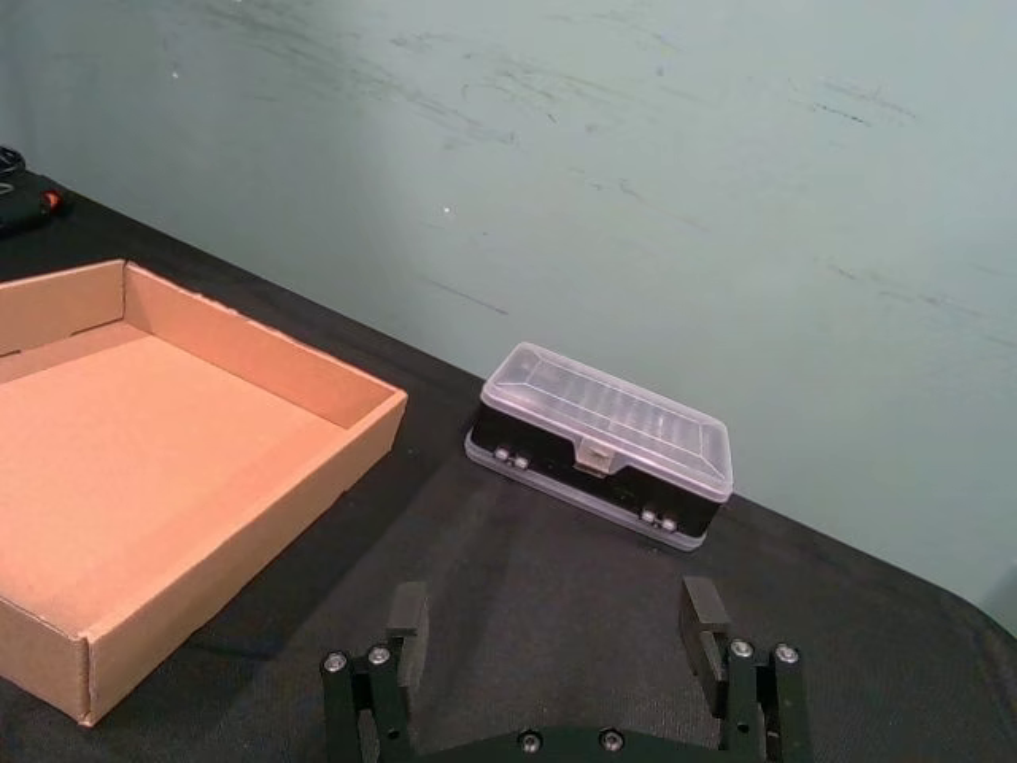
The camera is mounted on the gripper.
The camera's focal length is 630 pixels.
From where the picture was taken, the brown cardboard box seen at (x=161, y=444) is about 31.0 cm away.
